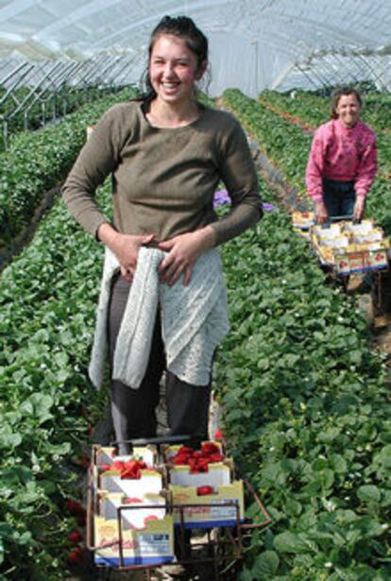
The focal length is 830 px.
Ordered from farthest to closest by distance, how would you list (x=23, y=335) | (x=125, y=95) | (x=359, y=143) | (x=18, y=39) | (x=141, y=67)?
(x=141, y=67) → (x=125, y=95) → (x=18, y=39) → (x=359, y=143) → (x=23, y=335)

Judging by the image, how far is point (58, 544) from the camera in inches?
116

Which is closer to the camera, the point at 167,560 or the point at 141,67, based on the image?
the point at 167,560

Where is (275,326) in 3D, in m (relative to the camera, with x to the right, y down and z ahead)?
(0.44, 0.20, 4.56)

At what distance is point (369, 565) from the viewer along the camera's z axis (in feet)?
8.38

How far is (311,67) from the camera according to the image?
3484cm

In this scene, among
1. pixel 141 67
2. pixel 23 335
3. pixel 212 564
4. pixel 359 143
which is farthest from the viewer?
pixel 141 67

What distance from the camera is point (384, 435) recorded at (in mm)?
3156

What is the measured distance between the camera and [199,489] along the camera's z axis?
8.51ft

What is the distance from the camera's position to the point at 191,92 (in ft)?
8.83

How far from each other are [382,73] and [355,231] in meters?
23.6

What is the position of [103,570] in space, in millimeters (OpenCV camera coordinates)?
(-363, 1102, 3260)

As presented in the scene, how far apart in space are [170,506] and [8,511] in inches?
23.1

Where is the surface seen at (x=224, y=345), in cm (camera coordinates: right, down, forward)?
(16, 31, 473)

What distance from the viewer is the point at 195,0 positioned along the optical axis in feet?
62.5

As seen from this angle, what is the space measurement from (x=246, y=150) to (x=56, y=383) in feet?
4.81

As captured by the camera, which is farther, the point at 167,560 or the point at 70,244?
the point at 70,244

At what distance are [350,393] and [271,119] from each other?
14214 millimetres

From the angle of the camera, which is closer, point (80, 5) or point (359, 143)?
point (359, 143)

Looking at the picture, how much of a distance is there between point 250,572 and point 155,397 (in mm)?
718

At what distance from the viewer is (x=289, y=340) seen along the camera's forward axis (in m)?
4.48

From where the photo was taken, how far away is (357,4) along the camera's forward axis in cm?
1909

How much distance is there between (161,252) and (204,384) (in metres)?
0.51
